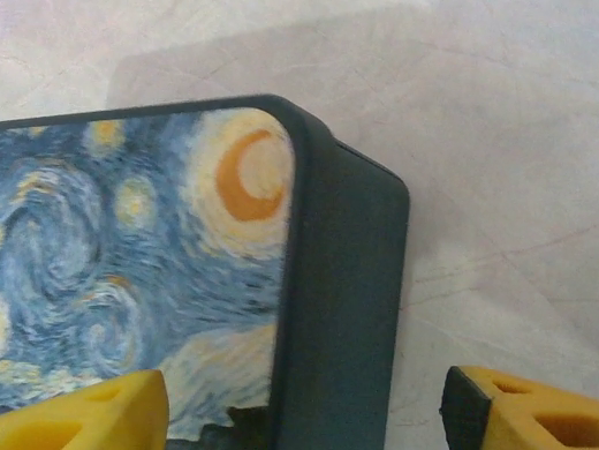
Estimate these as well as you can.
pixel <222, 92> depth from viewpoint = 20.8 cm
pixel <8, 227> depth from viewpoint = 14.9 cm
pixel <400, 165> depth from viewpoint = 16.0 cm
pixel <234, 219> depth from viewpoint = 9.8 cm
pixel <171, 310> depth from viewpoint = 10.5 cm
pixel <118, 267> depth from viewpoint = 11.8 cm
